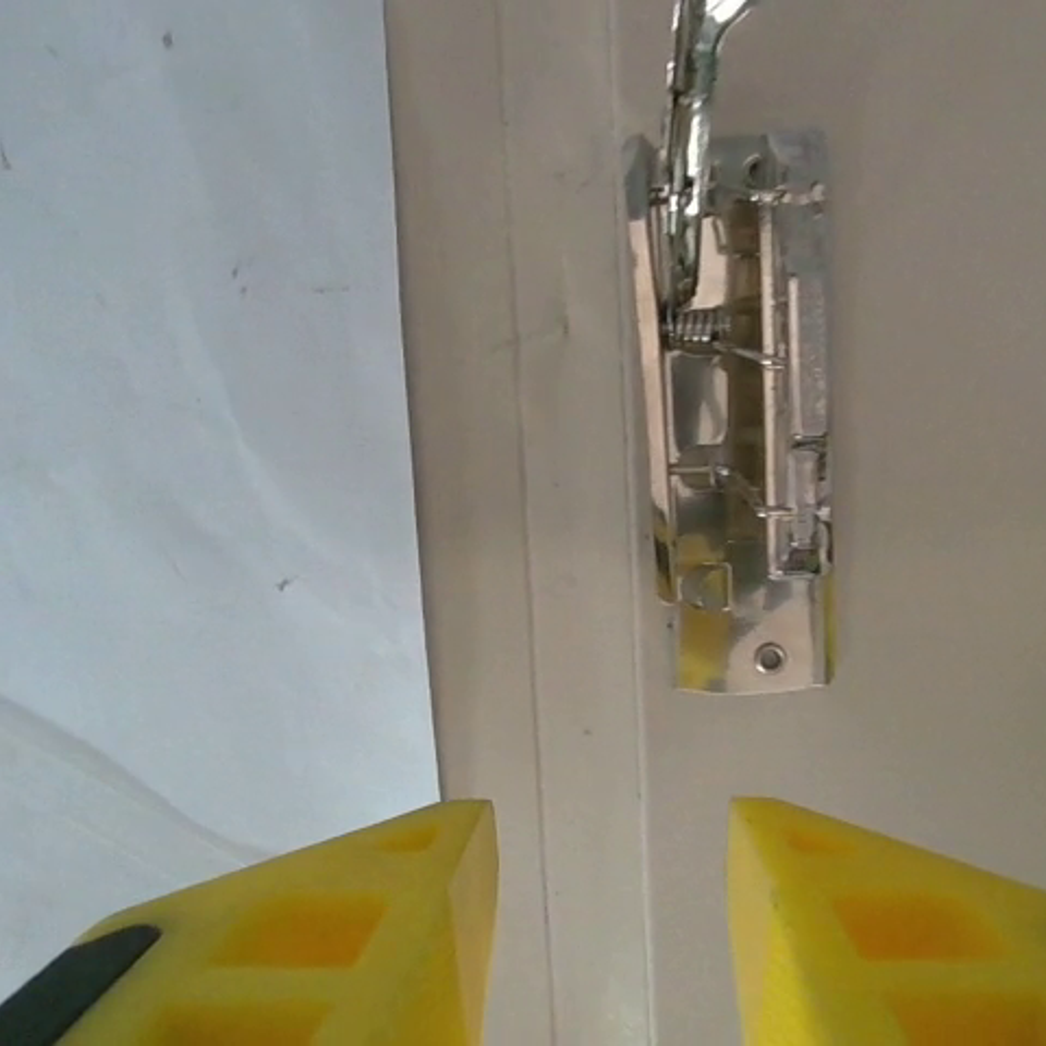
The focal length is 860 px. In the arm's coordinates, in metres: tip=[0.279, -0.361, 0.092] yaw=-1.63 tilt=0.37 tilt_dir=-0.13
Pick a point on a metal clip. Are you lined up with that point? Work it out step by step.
Metal clip: at (752, 417)
Spot straight below the gripper: (601, 679)
Offset right in the image ≈ 0.029 m
Offset up in the image ≈ 0.050 m
Image right, in the arm's axes = (cos(yaw), sin(yaw)) = (cos(-1.63), sin(-1.63)) = (-0.059, -0.998)
Image up, in the arm's axes = (-sin(yaw), cos(yaw)) = (0.998, -0.059)
Move = offset right × image right + offset up × image up = 0.029 × (-0.059, -0.998) + 0.050 × (0.998, -0.059) = (0.048, -0.032) m
Target = tip + move = (0.279, -0.361) + (0.048, -0.032) = (0.327, -0.393) m
Distance to move = √(0.048² + (-0.032)²) = 0.058 m
Lined up (within 0.02 m)? 0.058 ≥ 0.02, so no
